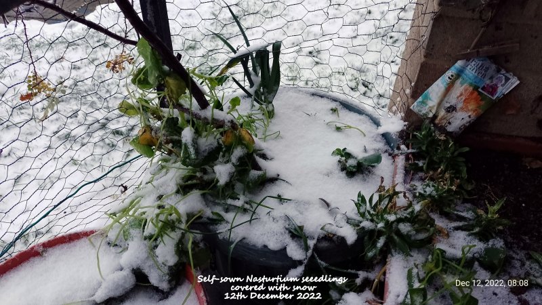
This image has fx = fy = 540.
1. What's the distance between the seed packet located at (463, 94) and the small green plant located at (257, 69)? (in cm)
~35.6cm
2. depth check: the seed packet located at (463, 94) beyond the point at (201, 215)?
Yes
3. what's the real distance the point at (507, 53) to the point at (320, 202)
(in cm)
~39.1cm
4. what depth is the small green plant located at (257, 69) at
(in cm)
~83.3cm
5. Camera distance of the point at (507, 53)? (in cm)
~85.8cm
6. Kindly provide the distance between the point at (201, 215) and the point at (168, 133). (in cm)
~12.6cm
